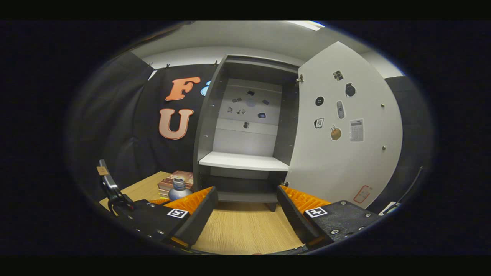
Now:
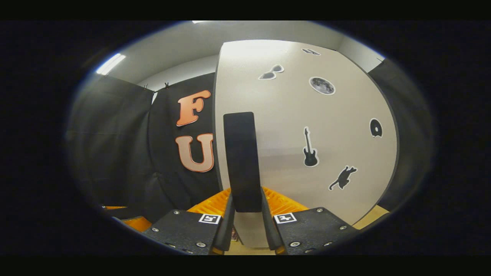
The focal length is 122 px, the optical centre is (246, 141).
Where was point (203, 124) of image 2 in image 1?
[187, 102]
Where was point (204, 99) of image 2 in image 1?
[194, 83]
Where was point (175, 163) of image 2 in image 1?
[151, 131]
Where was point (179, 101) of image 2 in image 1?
[173, 81]
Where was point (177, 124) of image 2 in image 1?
[165, 99]
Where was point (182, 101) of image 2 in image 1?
[176, 82]
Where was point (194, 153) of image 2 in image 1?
[172, 123]
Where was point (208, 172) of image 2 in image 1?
[178, 139]
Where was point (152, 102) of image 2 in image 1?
[150, 77]
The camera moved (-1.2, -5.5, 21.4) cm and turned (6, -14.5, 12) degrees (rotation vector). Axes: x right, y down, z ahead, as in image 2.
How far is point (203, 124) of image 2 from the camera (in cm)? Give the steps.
In image 1: (187, 102)
Lens distortion: too large to triangulate
Depth ≈ 80.4 cm
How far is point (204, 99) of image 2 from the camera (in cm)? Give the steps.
In image 1: (194, 83)
Lens distortion: too large to triangulate
Depth ≈ 82.5 cm
